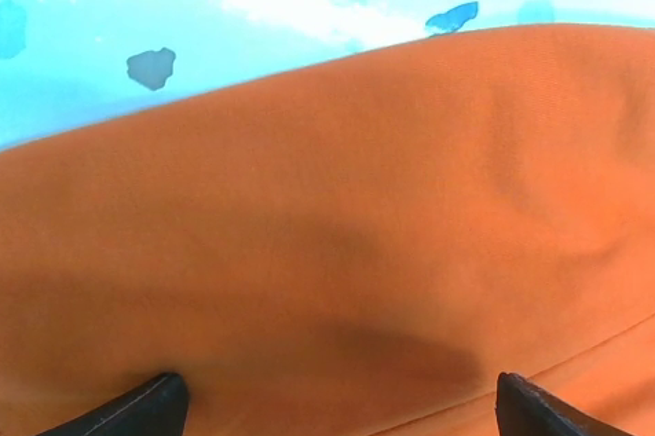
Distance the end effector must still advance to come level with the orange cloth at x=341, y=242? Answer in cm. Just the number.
2.6
